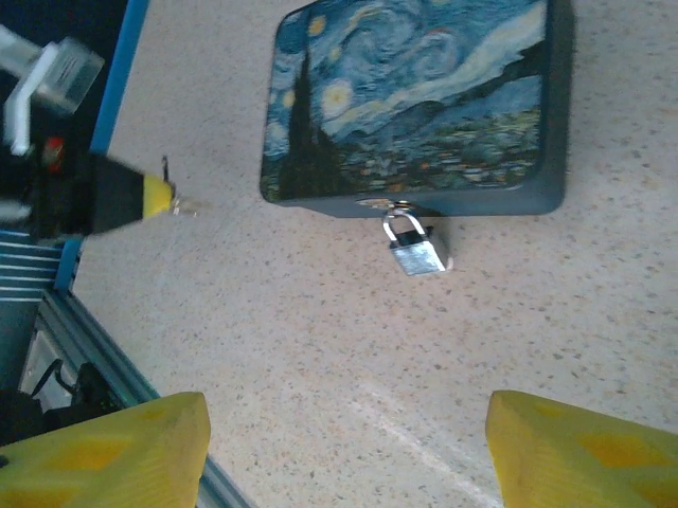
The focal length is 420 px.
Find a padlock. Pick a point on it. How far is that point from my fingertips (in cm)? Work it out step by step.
Where the fingertips would meet: at (346, 412), depth ≈ 9.3 cm
Padlock: at (420, 249), depth ≈ 25.3 cm
Ahead = object depth - fingertip depth = 25.3 - 9.3 = 16.0 cm
Right of the fingertips ≈ 4.7 cm
Down from the fingertips ≈ -4.0 cm
Total distance = √(ahead² + right² + down²) = √(16.0² + 4.7² + (-4.0)²) = 17.1 cm
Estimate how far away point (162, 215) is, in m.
0.486
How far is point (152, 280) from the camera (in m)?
0.486
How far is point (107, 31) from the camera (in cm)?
63.0
